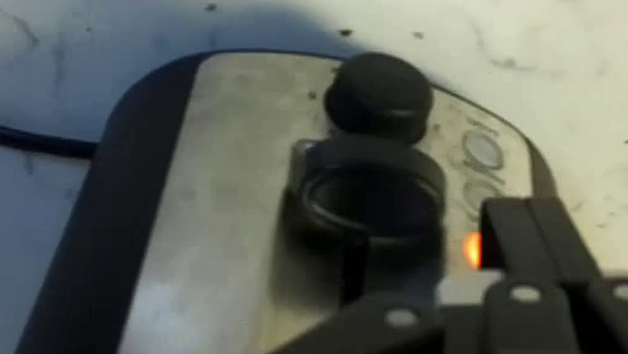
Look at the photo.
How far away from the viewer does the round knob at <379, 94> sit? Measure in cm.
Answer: 23.2 cm
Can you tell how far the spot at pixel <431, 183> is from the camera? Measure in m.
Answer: 0.213 m
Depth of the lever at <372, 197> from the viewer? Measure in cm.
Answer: 21.1 cm
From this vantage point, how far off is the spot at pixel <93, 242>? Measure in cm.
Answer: 21.4 cm
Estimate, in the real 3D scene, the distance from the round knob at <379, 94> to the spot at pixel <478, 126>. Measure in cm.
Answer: 3.9 cm
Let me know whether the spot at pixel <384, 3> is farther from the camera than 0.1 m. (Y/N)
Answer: Y
